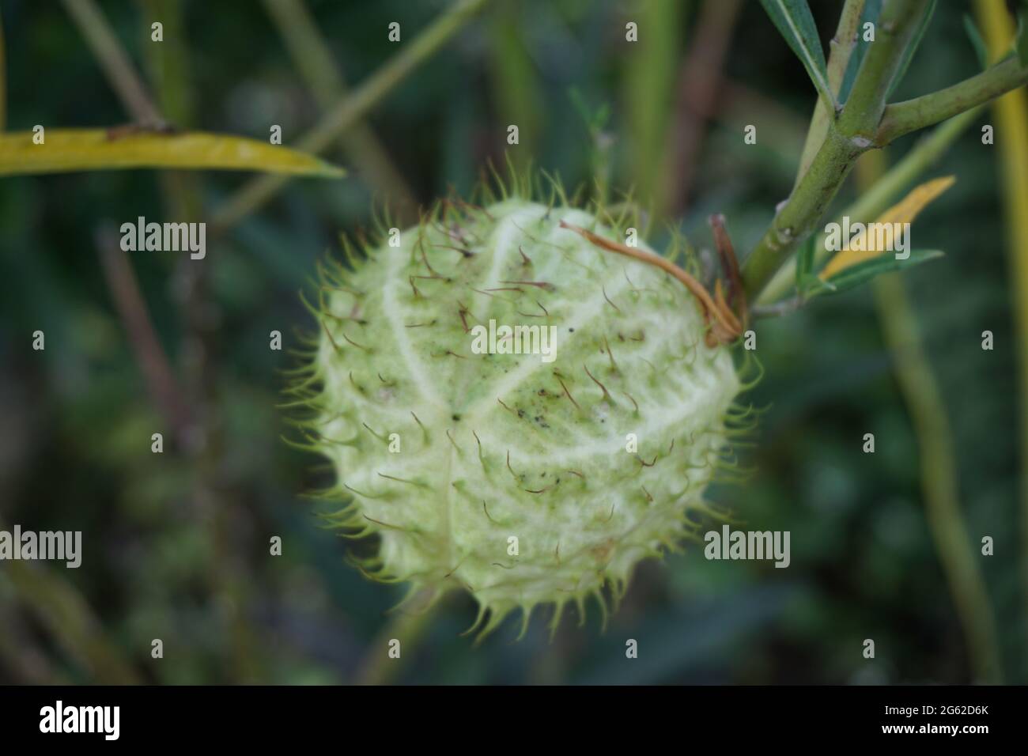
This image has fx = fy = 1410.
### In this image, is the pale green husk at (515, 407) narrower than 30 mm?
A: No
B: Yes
A

